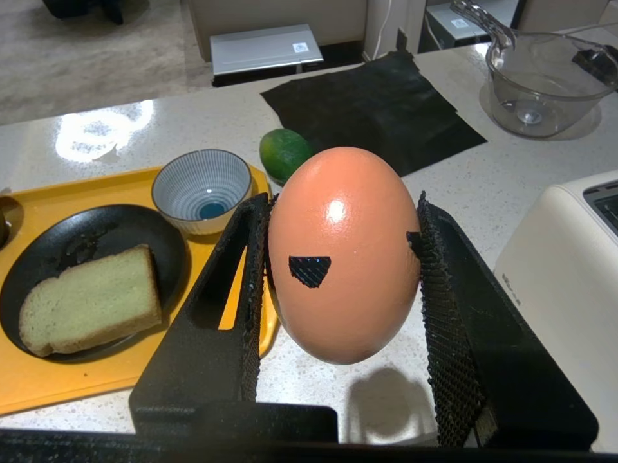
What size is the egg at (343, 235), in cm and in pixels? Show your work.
True size: about 5.7 cm
Endpoints: (343, 147), (343, 363)
Size in pixels = 363 - 147 = 216 px
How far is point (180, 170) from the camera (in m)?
0.503
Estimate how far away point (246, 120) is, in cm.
65.0
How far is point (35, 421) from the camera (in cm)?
38.2
